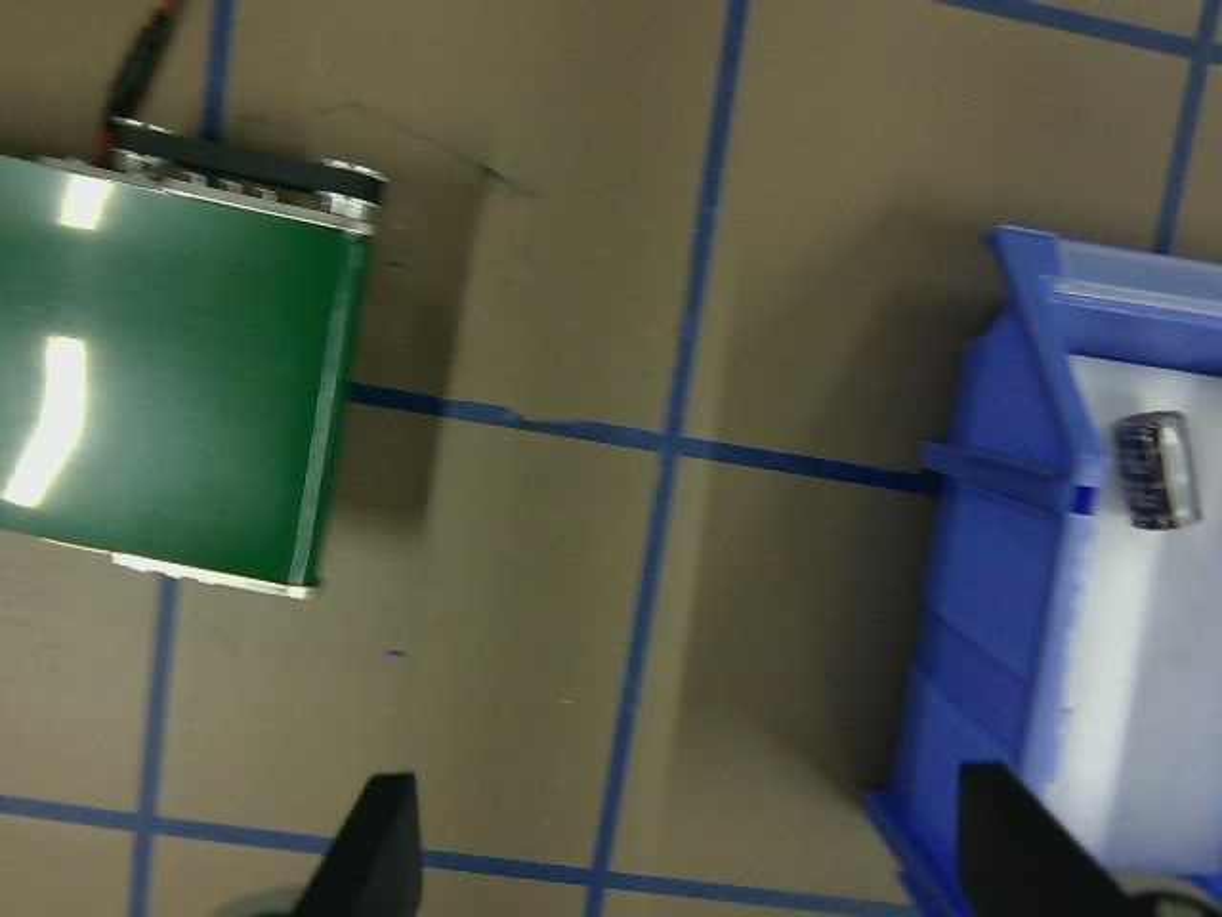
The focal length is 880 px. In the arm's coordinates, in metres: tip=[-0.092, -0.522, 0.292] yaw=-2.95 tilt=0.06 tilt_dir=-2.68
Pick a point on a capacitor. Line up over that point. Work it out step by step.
Capacitor: pixel (1158, 469)
Going straight down, the gripper lands at: (606, 528)
Gap right in the picture ≈ 0.282 m
Gap up in the picture ≈ 0.026 m
Picture right, in the arm's axes = (cos(yaw), sin(yaw)) = (cos(-2.95), sin(-2.95)) = (-0.982, -0.190)
Picture up, in the arm's axes = (-sin(yaw), cos(yaw)) = (0.190, -0.982)
Move = gap right × picture right + gap up × picture up = 0.282 × (-0.982, -0.190) + 0.026 × (0.190, -0.982) = (-0.272, -0.079) m
New position = tip + move = (-0.092, -0.522) + (-0.272, -0.079) = (-0.364, -0.601) m
Length of the move = √((-0.272)² + (-0.079)²) = 0.283 m
Lined up already (within 0.02 m)? 0.283 ≥ 0.02, so no
